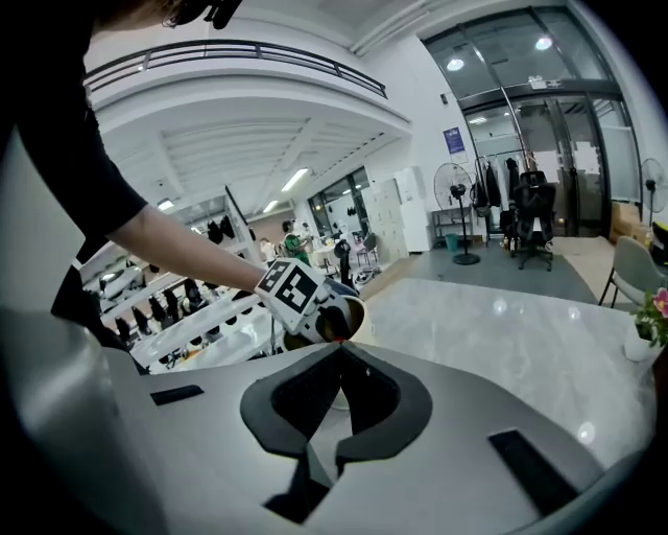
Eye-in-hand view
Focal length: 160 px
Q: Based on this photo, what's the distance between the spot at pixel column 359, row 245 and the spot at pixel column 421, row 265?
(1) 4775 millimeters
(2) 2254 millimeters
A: (2)
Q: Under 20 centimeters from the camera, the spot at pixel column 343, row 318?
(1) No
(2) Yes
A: (1)
